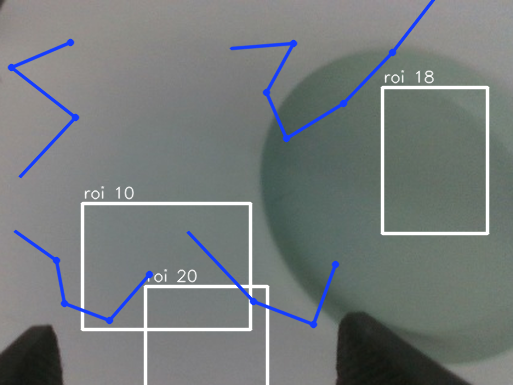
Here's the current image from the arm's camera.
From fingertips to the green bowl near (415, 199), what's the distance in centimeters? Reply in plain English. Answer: Looks like 26.0 cm.
